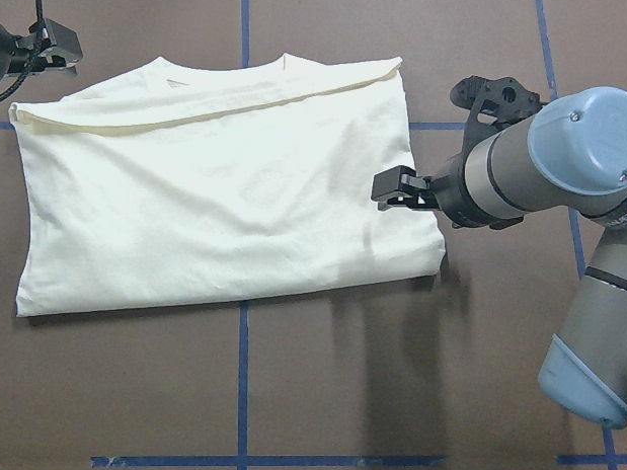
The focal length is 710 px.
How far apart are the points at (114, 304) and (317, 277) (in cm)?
23.3
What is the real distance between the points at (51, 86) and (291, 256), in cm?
38.7
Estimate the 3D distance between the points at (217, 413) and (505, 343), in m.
0.334
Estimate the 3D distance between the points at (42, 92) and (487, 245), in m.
0.590
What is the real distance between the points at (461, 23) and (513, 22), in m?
0.072
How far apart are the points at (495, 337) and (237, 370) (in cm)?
29.6
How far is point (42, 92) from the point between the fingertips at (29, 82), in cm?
18.7
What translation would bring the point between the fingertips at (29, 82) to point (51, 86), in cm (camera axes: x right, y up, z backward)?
-3.4, 2.9, -18.7
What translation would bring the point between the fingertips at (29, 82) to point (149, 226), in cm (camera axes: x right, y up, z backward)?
10.7, -15.1, -10.3
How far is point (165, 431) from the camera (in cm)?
76.4
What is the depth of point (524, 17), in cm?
96.6
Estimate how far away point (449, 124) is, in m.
0.899
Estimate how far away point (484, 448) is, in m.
0.763
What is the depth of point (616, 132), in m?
0.497
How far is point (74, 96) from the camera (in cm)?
90.1
